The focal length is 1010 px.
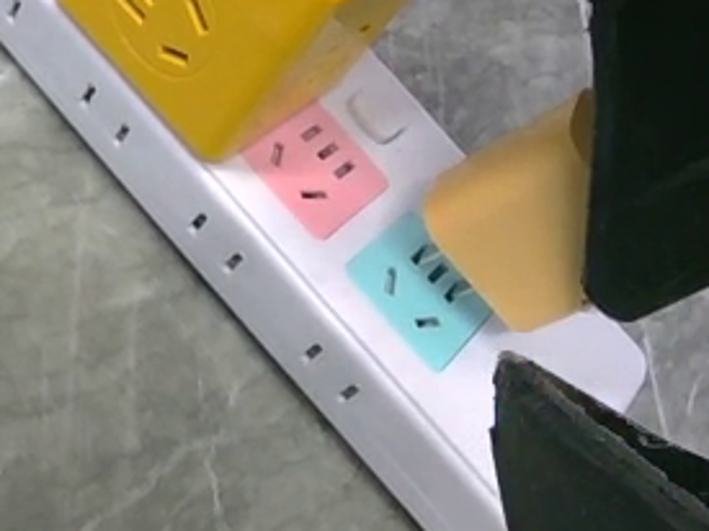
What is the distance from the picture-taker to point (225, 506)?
0.24 m

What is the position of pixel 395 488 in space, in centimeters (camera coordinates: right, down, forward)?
(1.0, 5.5, 25.2)

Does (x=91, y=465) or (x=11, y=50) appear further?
(x=11, y=50)

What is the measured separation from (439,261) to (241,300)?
52mm

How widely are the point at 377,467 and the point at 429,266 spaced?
0.05 metres

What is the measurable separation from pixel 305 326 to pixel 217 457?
39 mm

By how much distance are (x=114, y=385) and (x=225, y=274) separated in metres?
0.04

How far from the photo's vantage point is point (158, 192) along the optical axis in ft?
0.80

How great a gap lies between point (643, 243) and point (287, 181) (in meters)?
0.09

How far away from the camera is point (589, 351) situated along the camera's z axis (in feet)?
0.90

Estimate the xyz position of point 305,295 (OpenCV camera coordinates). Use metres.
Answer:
(-0.012, 0.007, 0.236)

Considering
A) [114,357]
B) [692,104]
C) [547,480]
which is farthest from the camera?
[114,357]

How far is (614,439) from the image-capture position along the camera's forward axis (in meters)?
0.11

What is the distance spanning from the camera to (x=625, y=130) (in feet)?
0.62

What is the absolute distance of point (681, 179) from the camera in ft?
0.63

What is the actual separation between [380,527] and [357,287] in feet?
0.21

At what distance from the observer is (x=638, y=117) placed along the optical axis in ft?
0.61

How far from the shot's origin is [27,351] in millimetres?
228

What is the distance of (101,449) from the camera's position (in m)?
0.23

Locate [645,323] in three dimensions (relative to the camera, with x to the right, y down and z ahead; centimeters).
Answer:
(9.6, 1.9, 34.8)

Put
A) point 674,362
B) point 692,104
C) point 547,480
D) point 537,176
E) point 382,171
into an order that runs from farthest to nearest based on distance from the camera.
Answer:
point 674,362 → point 382,171 → point 537,176 → point 692,104 → point 547,480

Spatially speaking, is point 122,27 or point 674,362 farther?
point 674,362

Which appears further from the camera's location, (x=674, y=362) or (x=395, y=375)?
(x=674, y=362)
